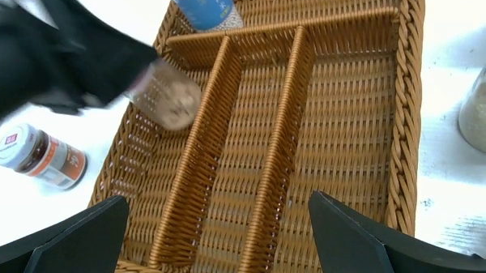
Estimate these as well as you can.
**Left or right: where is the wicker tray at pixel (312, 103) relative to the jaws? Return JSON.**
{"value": "right"}

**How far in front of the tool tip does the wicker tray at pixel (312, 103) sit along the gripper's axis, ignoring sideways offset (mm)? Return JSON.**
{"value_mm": 174}

